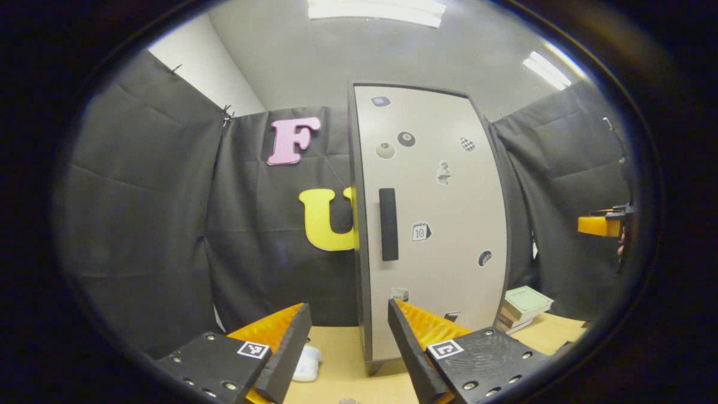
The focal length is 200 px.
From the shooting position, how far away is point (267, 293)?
0.78 metres

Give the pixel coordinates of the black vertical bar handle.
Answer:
(389, 224)

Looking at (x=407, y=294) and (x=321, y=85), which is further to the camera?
(x=321, y=85)

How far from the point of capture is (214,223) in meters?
0.78

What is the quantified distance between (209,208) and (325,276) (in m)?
0.73

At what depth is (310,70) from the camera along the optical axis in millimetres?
1820

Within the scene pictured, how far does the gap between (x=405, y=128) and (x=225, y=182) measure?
93.8 centimetres

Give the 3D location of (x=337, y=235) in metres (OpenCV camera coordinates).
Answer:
(-0.095, 0.175, 0.856)

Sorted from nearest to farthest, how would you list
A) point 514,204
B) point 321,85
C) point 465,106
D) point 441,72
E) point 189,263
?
point 465,106 → point 189,263 → point 514,204 → point 441,72 → point 321,85

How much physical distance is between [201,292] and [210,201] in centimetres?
54.9

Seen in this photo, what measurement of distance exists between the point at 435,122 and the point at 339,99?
2.60 metres

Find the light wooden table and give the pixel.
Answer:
(339, 379)

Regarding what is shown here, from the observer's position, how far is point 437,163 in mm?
383

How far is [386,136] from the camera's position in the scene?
15.76 inches

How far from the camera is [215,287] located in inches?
27.81

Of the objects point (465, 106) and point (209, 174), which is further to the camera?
point (209, 174)

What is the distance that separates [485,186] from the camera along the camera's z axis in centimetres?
38.3

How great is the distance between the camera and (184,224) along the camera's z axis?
615 mm

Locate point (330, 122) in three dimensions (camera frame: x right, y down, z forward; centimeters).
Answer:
(-16.0, -52.9, 103.6)
